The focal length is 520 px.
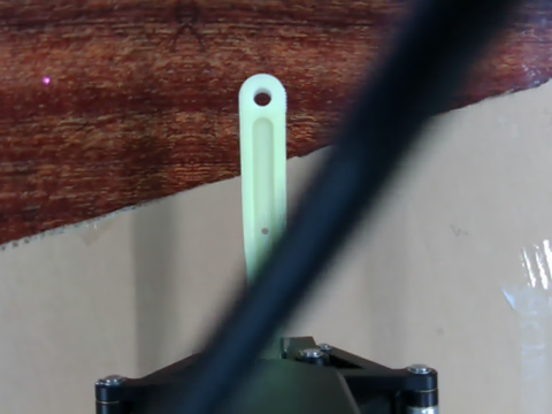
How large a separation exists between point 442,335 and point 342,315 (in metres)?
0.072

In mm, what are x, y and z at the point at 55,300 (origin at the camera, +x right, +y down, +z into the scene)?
(-142, 60, 333)

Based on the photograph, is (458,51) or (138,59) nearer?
(138,59)

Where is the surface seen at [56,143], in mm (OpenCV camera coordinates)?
(-141, -41, 335)

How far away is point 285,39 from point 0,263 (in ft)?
0.773

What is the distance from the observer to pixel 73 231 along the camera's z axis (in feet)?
1.094

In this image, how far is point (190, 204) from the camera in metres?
0.343

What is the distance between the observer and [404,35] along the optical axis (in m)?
0.358

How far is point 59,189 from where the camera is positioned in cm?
33.6

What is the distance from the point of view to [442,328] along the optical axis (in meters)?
0.362

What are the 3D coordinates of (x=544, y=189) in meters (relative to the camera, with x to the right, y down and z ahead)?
(0.189, -0.012, 0.369)

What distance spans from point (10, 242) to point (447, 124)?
0.987ft

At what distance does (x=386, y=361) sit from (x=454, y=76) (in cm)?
20.3

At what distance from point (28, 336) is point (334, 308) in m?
0.200

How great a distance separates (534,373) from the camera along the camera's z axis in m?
0.371

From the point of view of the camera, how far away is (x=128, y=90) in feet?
1.112

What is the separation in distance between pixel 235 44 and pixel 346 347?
0.716 feet

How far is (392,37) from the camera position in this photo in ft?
1.172

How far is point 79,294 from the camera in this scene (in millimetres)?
335

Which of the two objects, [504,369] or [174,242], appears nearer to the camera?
[174,242]
